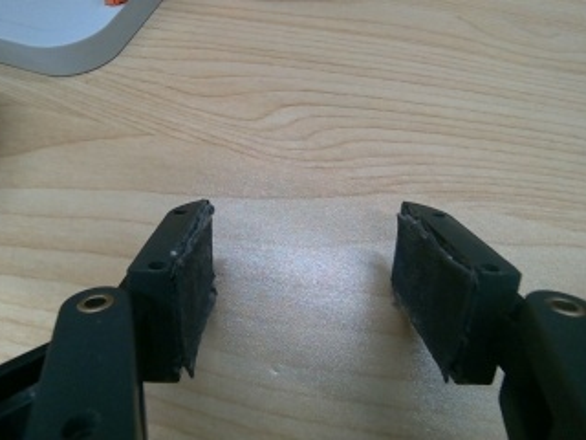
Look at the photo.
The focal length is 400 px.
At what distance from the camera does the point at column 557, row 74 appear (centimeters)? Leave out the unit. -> 15.5
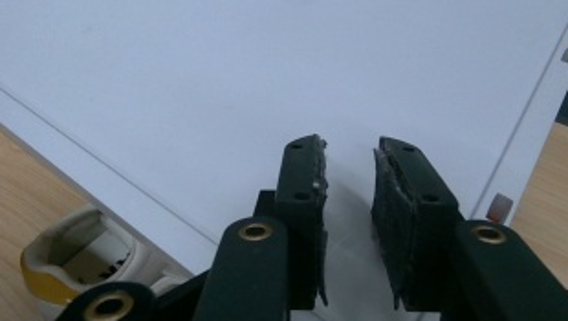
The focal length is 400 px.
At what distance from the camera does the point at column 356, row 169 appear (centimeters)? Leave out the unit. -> 10.9
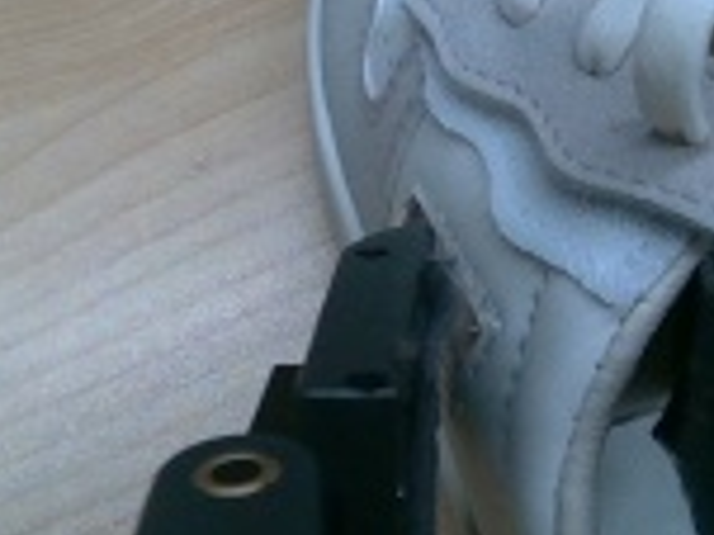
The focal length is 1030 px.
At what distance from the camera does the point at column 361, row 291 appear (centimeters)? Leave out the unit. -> 9.1
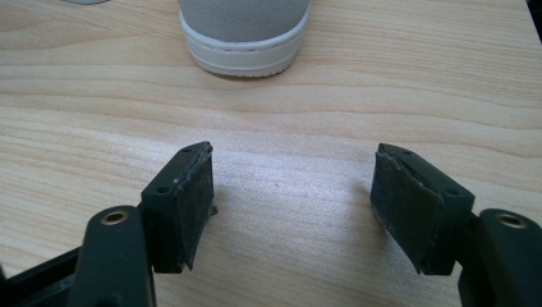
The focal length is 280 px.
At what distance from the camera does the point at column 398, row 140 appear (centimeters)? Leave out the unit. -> 12.0
